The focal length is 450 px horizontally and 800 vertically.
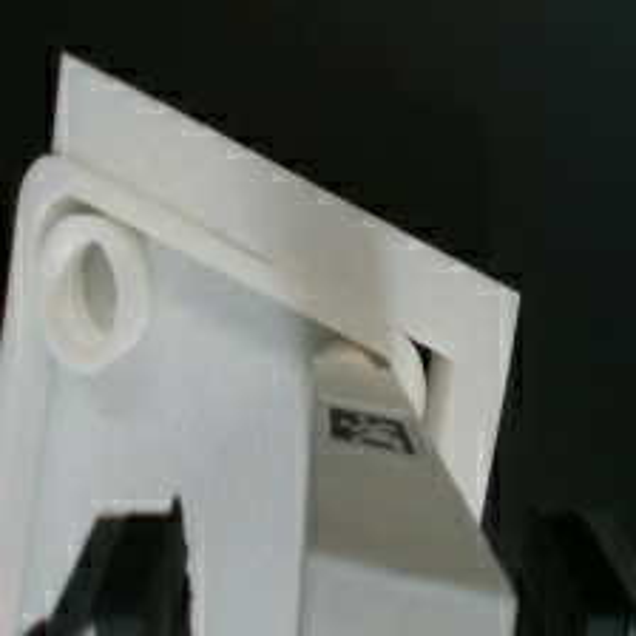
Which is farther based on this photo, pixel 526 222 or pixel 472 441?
pixel 526 222

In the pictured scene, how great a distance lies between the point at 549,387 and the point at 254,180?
137mm

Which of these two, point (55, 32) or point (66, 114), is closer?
point (66, 114)

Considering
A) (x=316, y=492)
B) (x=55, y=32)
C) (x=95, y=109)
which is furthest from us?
(x=55, y=32)

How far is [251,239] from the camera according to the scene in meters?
0.166

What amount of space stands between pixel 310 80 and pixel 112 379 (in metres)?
0.110

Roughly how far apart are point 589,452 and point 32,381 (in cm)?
23.6

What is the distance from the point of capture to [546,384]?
0.647 feet

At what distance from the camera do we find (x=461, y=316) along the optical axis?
0.170 meters

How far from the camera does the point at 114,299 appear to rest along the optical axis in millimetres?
190

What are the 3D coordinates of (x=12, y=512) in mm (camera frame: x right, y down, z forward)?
(-130, 47, 187)

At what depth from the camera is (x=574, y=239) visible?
194 mm

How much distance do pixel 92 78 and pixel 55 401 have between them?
8.2 centimetres

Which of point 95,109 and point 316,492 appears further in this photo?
point 95,109

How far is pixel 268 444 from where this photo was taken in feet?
0.641

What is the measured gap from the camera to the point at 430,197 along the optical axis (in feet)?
0.628

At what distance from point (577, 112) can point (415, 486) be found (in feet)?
0.493

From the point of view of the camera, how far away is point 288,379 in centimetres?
19.4

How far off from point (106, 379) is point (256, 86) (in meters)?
0.095

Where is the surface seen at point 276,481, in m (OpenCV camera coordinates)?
(-0.020, 0.042, 0.197)

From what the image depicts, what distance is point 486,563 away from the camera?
0.073 metres

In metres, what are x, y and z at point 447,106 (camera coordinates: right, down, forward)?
(0.052, -0.049, 0.189)

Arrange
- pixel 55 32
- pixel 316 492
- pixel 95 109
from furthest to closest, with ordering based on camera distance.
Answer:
pixel 55 32, pixel 95 109, pixel 316 492
